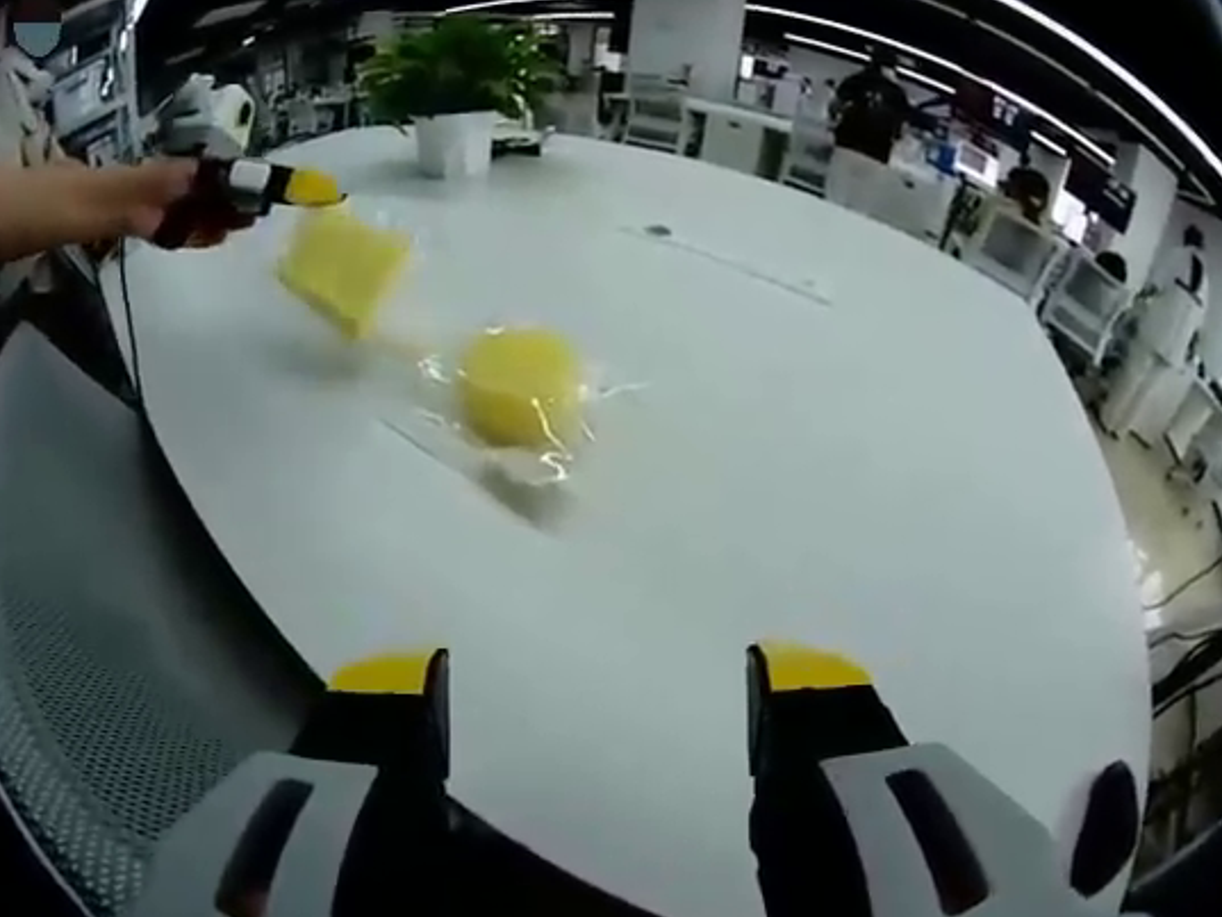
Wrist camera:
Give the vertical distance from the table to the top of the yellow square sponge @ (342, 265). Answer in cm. 10.9 cm
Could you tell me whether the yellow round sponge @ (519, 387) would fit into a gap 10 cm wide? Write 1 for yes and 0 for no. 1
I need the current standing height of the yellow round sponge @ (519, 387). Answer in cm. 4.0 cm
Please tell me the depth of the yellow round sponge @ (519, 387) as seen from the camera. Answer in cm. 28.0 cm
